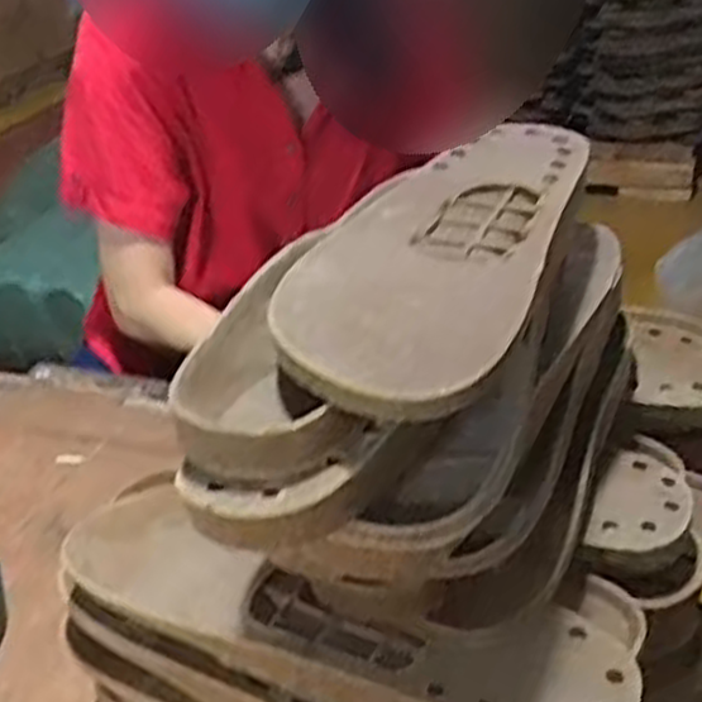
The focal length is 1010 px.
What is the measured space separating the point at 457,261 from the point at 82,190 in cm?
66.8

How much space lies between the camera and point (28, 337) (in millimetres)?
1882

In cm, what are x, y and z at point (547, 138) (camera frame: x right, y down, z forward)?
(9.9, -10.7, 51.7)

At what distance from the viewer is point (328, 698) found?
1.324ft

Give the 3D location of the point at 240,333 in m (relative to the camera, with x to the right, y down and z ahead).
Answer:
(-0.042, -0.007, 0.392)

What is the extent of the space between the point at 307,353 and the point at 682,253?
581 millimetres

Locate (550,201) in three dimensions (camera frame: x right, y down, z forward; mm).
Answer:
(89, -67, 456)

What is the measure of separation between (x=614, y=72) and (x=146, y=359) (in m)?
1.992

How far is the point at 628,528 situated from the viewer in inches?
18.17

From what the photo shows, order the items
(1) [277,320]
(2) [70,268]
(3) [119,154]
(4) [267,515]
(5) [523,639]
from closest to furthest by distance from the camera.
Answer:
(4) [267,515] → (1) [277,320] → (5) [523,639] → (3) [119,154] → (2) [70,268]

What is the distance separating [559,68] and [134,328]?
5.948ft

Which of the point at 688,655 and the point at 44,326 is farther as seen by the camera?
the point at 44,326

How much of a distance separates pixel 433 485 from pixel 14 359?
175.7 cm

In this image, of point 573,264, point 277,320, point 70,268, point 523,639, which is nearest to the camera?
point 277,320

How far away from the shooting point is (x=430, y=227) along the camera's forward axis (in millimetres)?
437

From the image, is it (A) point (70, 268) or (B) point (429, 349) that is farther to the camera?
(A) point (70, 268)

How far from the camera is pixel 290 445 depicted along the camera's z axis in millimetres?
332

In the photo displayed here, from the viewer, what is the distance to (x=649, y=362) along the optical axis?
0.571 m

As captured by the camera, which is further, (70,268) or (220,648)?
(70,268)

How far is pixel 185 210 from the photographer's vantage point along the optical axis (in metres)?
1.036

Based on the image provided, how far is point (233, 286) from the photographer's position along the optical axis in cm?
104.9

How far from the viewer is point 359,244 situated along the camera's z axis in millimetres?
418

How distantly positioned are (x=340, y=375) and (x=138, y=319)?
730 millimetres
